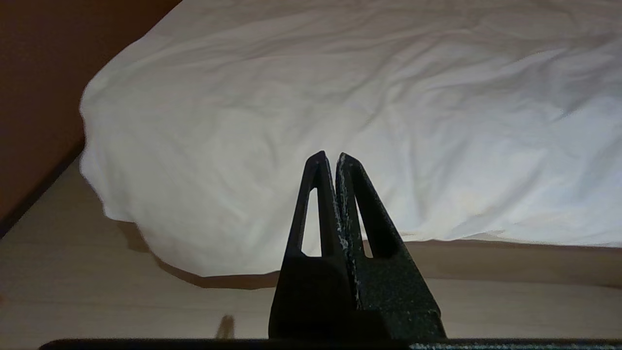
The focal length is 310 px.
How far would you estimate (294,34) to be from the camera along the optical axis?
0.737m

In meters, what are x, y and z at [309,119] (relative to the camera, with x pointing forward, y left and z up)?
(0.536, 0.003, 0.098)

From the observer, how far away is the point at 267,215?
569 mm

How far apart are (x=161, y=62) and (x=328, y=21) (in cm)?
42.4

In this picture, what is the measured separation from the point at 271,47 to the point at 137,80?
0.274 m

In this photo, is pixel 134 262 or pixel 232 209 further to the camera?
pixel 134 262

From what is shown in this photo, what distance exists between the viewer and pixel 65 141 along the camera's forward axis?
4.179 feet

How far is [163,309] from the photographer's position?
865mm

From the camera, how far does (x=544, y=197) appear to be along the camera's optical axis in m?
0.488

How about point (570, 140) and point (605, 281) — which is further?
point (605, 281)

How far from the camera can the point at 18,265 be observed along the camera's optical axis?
0.973 meters

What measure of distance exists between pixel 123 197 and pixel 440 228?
59.2 cm

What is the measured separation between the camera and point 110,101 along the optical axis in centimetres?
60.7

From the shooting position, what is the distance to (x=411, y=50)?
655mm

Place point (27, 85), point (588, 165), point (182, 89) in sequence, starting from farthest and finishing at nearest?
point (27, 85) > point (182, 89) > point (588, 165)

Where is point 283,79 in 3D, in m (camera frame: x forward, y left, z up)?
(0.584, 0.051, 0.181)

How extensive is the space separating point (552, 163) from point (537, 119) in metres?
0.075

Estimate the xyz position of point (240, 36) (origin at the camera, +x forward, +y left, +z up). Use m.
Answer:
(0.726, 0.162, 0.324)

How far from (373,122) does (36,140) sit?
127.6 centimetres

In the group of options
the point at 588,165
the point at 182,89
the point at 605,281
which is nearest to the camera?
the point at 588,165

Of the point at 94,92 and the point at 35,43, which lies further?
the point at 35,43

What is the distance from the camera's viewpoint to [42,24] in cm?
115.3

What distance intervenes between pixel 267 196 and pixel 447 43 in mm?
496
